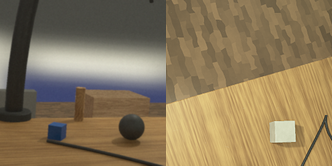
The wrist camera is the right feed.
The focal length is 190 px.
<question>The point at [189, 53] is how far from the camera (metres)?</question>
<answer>1.361 metres</answer>
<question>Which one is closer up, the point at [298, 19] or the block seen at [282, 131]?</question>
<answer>the block seen at [282, 131]</answer>
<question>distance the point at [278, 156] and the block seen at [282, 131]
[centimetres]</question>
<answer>8.0 centimetres</answer>
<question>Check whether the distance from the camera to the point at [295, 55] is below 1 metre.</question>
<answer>no</answer>
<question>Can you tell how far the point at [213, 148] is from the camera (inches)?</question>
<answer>17.5 inches</answer>
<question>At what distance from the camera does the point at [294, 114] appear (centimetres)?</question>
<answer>50.2 centimetres</answer>
